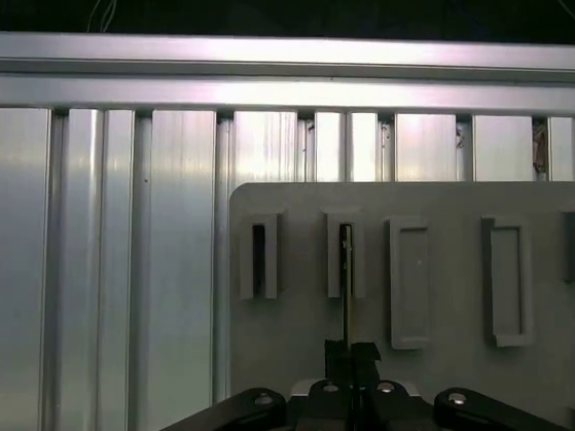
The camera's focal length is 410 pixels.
The span of the grey holder block at pixel (505, 236) from edge to edge is 2.1 centimetres.
The true length of the grey holder block at pixel (505, 236), not its pixel size, is 5.8 centimetres.
The depth of the grey holder block at pixel (505, 236) is 18.6 centimetres.
